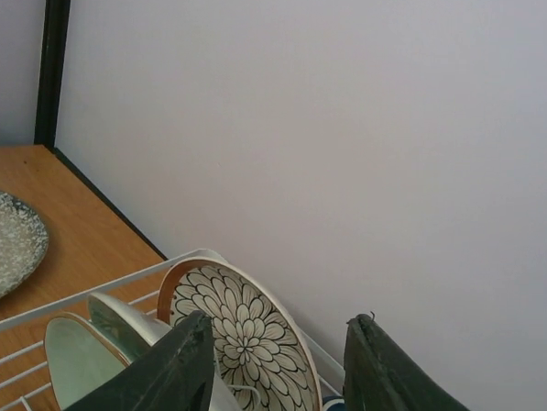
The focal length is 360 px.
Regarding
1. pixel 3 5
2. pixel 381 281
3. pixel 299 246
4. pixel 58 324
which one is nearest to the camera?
pixel 58 324

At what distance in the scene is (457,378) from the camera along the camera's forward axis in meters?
0.360

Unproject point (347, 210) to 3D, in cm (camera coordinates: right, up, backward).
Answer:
(8.3, -0.6, -39.9)

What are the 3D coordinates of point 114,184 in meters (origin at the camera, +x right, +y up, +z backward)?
(-0.293, 0.038, -0.662)

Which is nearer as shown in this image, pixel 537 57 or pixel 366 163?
pixel 537 57

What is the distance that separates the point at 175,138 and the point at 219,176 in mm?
102

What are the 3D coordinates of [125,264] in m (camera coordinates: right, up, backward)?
(-0.223, -0.089, -0.541)

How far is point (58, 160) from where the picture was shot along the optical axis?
0.708 m

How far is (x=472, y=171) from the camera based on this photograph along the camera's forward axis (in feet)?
1.051

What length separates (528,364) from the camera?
0.322 metres

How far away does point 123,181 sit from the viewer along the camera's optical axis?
0.642 m

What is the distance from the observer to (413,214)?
358mm

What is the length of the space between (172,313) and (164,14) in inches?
16.23

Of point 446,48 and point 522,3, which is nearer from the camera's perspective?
point 522,3

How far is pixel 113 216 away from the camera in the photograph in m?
0.624

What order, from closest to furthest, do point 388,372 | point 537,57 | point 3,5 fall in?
1. point 388,372
2. point 537,57
3. point 3,5

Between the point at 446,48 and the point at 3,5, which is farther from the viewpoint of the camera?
the point at 3,5

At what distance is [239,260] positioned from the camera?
0.509 m

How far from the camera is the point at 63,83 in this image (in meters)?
0.711

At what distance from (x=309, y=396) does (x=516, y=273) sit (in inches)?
8.37

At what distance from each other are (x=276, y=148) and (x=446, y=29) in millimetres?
214

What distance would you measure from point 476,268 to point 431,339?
0.305 feet

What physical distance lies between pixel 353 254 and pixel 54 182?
54.9cm
